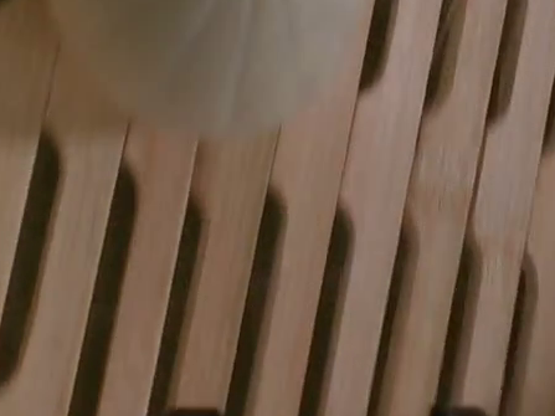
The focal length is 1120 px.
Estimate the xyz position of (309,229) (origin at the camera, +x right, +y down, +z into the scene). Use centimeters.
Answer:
(0.6, 0.4, 20.9)

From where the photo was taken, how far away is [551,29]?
229 millimetres

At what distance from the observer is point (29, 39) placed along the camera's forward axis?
0.191 m

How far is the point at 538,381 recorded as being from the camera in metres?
0.229

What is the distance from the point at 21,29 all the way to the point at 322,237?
6.6cm

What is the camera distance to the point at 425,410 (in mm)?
222

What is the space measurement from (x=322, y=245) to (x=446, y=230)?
27 millimetres

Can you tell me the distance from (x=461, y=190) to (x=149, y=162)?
0.063 meters

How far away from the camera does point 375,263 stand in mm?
215

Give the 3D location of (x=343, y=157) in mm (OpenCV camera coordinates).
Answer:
(12, -10, 211)

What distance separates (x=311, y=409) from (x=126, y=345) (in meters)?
0.040

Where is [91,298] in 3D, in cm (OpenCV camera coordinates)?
(-3.3, 1.6, 19.9)

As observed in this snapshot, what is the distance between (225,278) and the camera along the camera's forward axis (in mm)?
205

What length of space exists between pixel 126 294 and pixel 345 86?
0.185ft

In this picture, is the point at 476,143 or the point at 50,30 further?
the point at 476,143

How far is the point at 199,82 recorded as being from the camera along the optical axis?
0.653 ft

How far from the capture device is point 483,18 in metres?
0.223

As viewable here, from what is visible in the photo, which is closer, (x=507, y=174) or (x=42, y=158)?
(x=42, y=158)

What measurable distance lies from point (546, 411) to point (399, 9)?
0.087m

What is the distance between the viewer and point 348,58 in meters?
0.212

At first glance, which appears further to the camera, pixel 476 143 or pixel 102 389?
pixel 476 143
